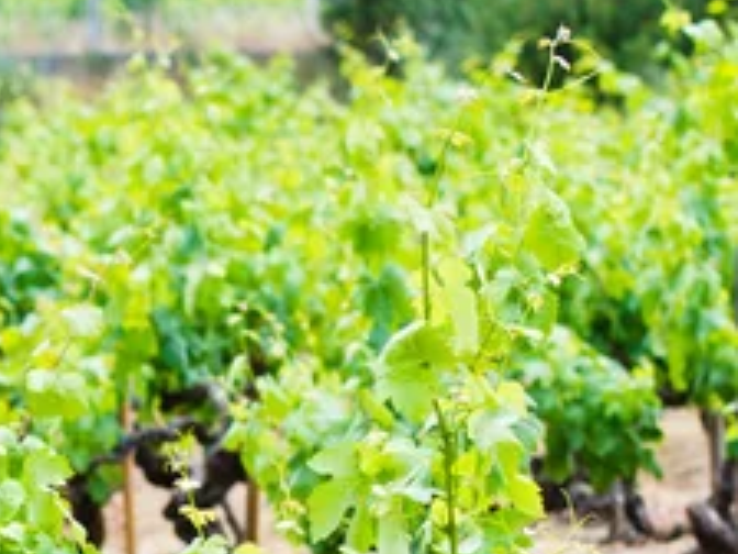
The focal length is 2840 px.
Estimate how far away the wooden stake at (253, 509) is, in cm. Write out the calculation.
Opposite edges: (252, 482), (251, 543)
Physical size ~ 20.5 cm
Apparent size = sqrt((252 - 251)**2 + (543 - 482)**2) = 61 px
Distance from the camera = focal length * physical size / apparent size = 2840 * 20.5 / 61 = 954.4 cm
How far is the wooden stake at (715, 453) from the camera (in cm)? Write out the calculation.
Opposite edges: (711, 409), (724, 510)
Physical size ~ 35.8 cm
Apparent size = sqrt((724 - 711)**2 + (510 - 409)**2) = 102 px
Distance from the camera = focal length * physical size / apparent size = 2840 * 35.8 / 102 = 996.8 cm
